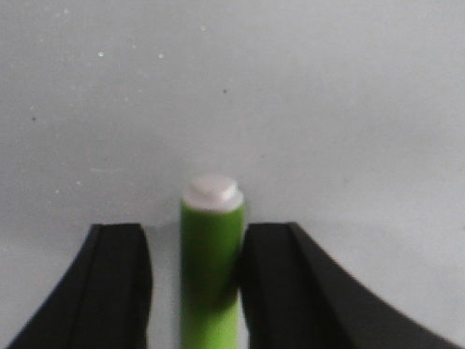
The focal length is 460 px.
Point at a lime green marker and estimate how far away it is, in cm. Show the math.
Pixel: (211, 283)
Edges: (181, 272), (235, 274)
Size in the image = √((235 - 181)² + (274 - 272)²) = 54 px
Physical size ≈ 1.4 cm
Depth = focal length · physical size / size in the image = 460 · 1.4 / 54 = 11.9 cm
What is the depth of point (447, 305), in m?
0.134
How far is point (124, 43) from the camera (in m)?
0.114
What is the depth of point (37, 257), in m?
0.129
